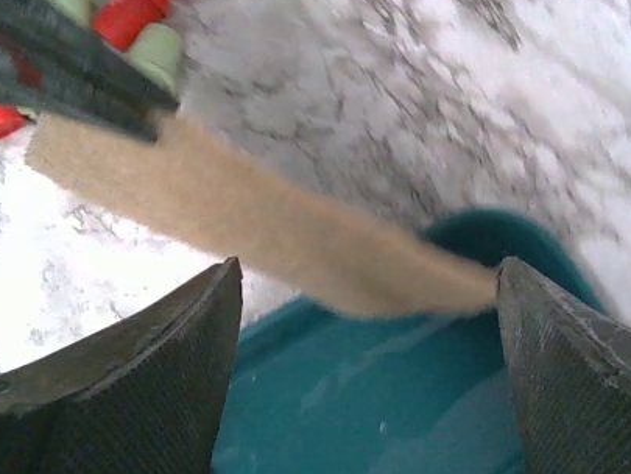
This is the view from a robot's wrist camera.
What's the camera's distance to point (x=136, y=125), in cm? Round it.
It's roughly 16 centimetres from the lens.

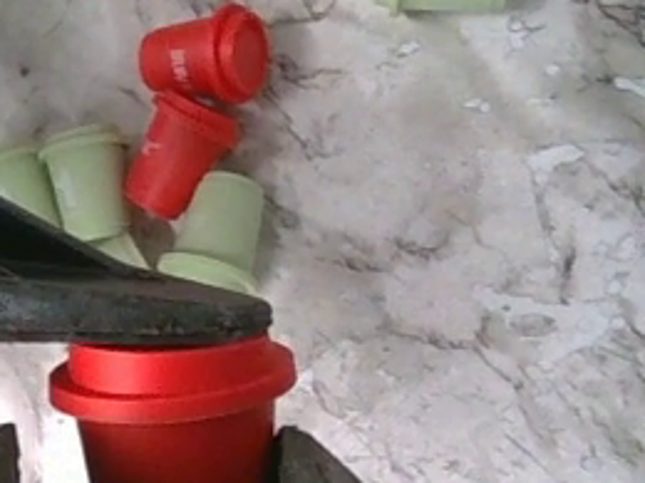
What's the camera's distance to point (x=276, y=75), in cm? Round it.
It's roughly 38 centimetres from the lens.

